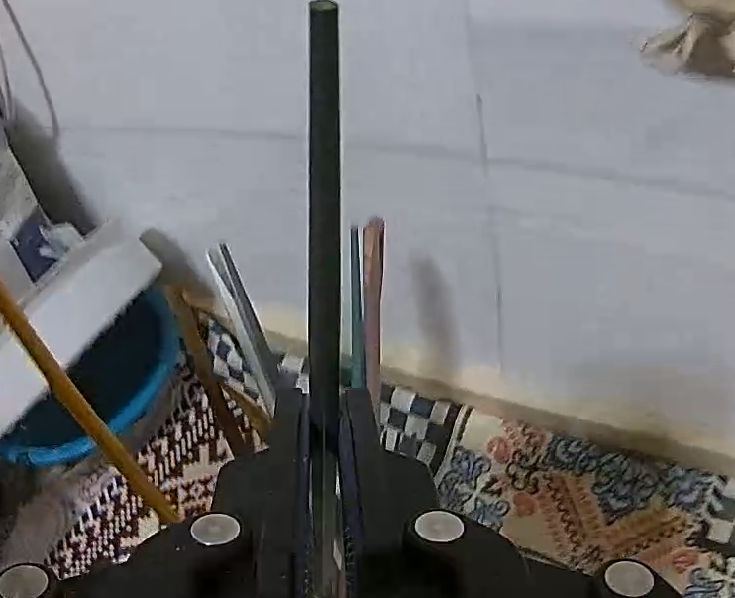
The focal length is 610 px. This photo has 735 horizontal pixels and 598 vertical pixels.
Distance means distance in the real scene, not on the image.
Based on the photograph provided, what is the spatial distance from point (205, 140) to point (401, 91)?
145mm

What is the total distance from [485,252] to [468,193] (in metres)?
0.037

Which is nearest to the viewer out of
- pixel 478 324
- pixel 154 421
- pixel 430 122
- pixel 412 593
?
pixel 412 593

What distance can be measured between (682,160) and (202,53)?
0.245 m

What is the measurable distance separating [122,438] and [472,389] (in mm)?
254

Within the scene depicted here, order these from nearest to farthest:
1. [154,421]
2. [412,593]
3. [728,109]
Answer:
1. [412,593]
2. [728,109]
3. [154,421]

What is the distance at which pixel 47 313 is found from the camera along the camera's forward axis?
32.1 cm

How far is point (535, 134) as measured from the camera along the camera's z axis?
247mm

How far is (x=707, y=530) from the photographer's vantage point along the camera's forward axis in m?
0.304

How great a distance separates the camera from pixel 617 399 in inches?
13.32

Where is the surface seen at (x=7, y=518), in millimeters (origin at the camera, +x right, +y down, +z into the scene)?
(-256, 165, 367)

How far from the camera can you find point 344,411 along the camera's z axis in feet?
0.368

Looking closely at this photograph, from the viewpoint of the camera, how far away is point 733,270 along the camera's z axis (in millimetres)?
241

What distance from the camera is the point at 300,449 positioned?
0.331 ft

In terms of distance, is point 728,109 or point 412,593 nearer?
point 412,593

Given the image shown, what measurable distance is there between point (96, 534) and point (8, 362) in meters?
0.154

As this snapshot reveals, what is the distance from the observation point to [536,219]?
0.918 feet

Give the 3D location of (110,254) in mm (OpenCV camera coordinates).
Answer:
(-162, -27, 361)

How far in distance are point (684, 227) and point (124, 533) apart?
1.294ft

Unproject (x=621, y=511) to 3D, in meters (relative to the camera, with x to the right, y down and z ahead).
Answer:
(0.152, 0.127, 0.326)

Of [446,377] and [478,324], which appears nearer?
[478,324]

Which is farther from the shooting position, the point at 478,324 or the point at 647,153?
the point at 478,324

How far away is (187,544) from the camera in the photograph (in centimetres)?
7.4
